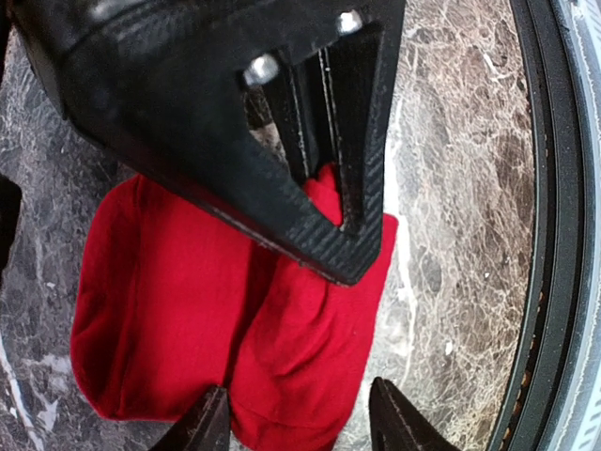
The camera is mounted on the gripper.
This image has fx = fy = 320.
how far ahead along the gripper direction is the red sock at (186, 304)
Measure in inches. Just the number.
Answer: 0.5
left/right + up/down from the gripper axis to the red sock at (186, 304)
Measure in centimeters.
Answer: 3.4 left / 2.5 up
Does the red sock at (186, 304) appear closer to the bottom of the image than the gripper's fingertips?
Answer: no
